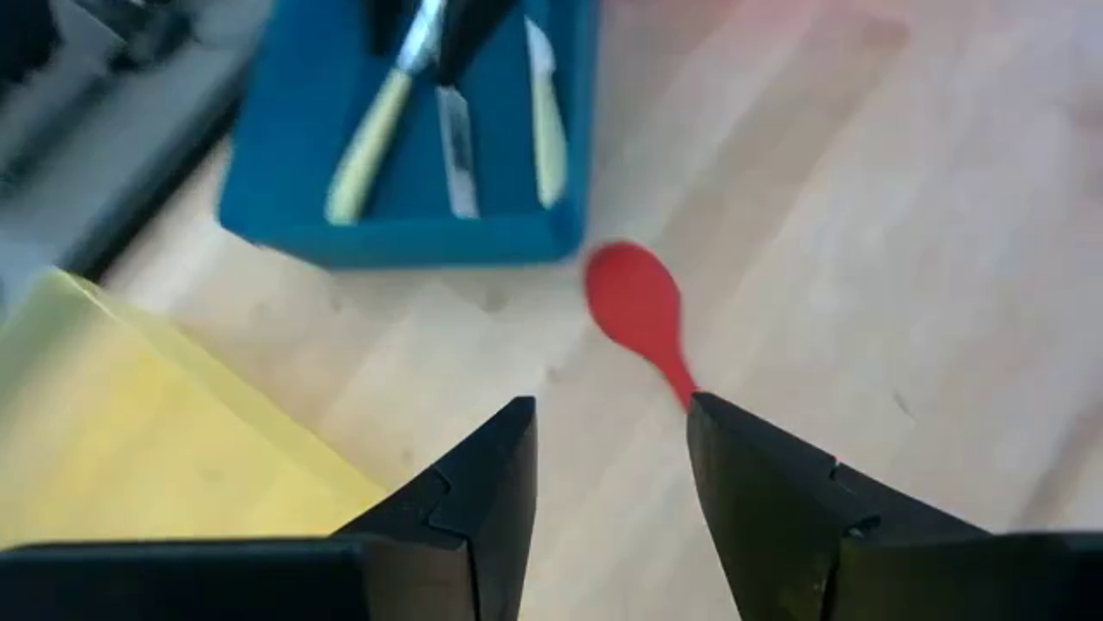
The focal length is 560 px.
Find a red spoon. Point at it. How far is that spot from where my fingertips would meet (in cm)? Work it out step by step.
Where the fingertips would meet: at (607, 414), depth ≈ 11.0 cm
Red spoon: at (638, 311), depth ≈ 26.7 cm
Forward = object depth - fingertip depth = 26.7 - 11.0 = 15.7 cm
Right of the fingertips ≈ 2.9 cm
Down from the fingertips ≈ -2.2 cm
Total distance = √(forward² + right² + down²) = √(15.7² + 2.9² + (-2.2)²) = 16.1 cm
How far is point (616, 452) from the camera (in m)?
0.25
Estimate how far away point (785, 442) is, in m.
0.08
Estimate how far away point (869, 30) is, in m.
0.29
